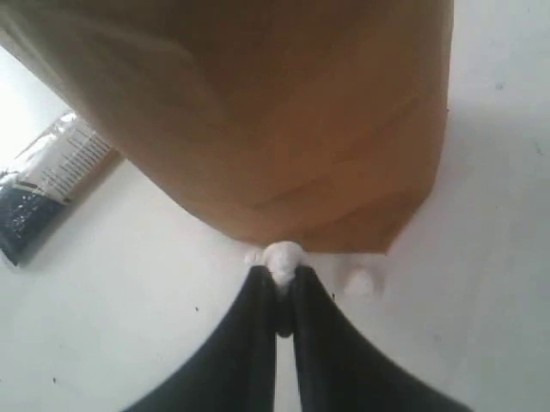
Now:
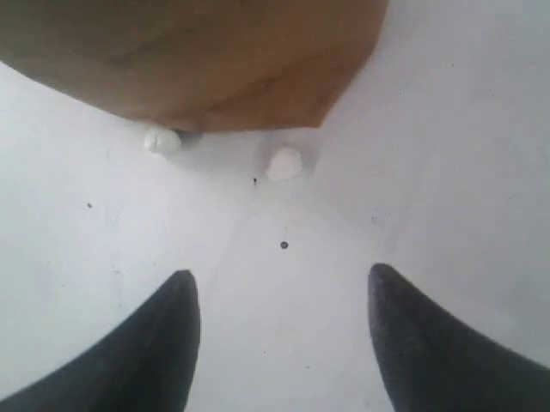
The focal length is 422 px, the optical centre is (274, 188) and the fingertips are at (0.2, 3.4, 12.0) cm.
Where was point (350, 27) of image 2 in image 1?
[413, 178]
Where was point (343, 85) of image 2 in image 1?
[405, 220]
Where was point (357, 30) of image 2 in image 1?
[418, 179]
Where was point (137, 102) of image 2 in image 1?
[252, 229]
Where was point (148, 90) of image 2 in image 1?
[266, 222]
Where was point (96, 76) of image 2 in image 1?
[236, 213]
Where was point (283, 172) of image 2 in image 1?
[359, 291]
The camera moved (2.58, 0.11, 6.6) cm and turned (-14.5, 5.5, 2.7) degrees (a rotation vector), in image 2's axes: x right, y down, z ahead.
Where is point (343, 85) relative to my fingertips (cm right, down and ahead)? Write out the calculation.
Same point in image 1: (405, 220)
Lens distortion: small
With the camera's turn undone = (405, 220) rotated by (14.5, -5.5, -2.7) degrees = (362, 108)
Disparity in y = 108 - 85 = 23 px
Pixels from centre = 108 - 188 = -80 px
Depth = (focal length * move down - pixels from centre * move ahead) / disparity = (422 * 0.11 - (-80) * 6.6) / 23 = (46.42 - (-528)) / 23 = 574.42 / 23 = 25.0 cm
Right of the camera = (x - centre x) * depth / focal length = (343 - 274) * 25.0 / 422 = 4.1 cm
Down from the camera = (y - centre y) * depth / focal length = (85 - 188) * 25.0 / 422 = -6.1 cm
From the fingertips = (right, down, depth) - fingertips = (4.1, -6.1, 25.0) - (0.2, 3.4, 12.0) = (3.9, -9.5, 13.0) cm
Between the fingers? no
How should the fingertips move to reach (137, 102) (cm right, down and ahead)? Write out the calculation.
Same point in image 1: (252, 229)
Lens distortion: small
With the camera's turn undone = (252, 229) rotated by (14.5, -5.5, -2.7) degrees = (210, 123)
Disparity in x = 210 - 137 = 73 px
Pixels from centre = 210 - 274 = -64 px
Depth = (focal length * move right - pixels from centre * move ahead) / disparity = (422 * 2.58 - (-64) * 6.6) / 73 = (1088.76 - (-422.4)) / 73 = 1511.16 / 73 = 20.7 cm
Right of the camera = (x - centre x) * depth / focal length = (137 - 274) * 20.7 / 422 = -6.7 cm
Down from the camera = (y - centre y) * depth / focal length = (102 - 188) * 20.7 / 422 = -4.2 cm
From the fingertips = (right, down, depth) - fingertips = (-6.7, -4.2, 20.7) - (0.2, 3.4, 12.0) = (-6.9, -7.6, 8.7) cm
Between the fingers? no
